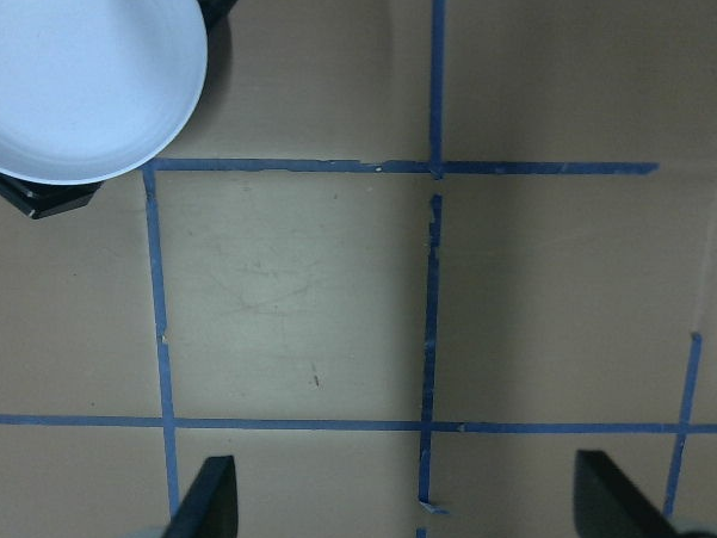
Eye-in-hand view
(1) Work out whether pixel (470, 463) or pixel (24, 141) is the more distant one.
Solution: My answer is pixel (470, 463).
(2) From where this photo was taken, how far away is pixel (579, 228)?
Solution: Pixel (579, 228) sits about 473 mm away.
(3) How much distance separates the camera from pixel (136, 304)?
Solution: Estimated at 489 mm.
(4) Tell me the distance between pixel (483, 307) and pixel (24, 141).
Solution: My estimate is 394 mm.
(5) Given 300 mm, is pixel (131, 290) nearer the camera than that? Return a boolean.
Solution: False
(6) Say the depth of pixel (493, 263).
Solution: 481 mm from the camera.
